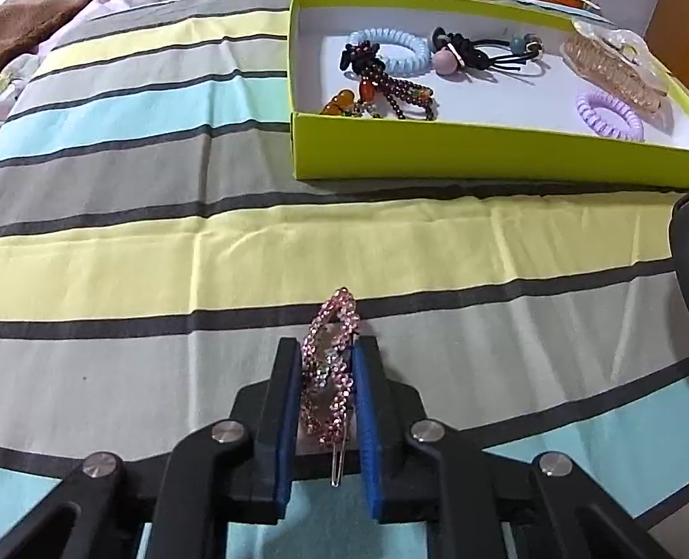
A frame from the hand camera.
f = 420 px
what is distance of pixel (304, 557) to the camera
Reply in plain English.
The depth is 0.102 metres.
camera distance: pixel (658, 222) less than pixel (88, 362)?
No.
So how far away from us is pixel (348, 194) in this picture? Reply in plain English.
Looks like 0.173 metres.
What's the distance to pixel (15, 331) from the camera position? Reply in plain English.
Approximately 0.128 metres.
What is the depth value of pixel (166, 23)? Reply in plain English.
I'd estimate 0.263 metres.
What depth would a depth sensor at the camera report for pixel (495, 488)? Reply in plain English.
Looks like 0.067 metres.
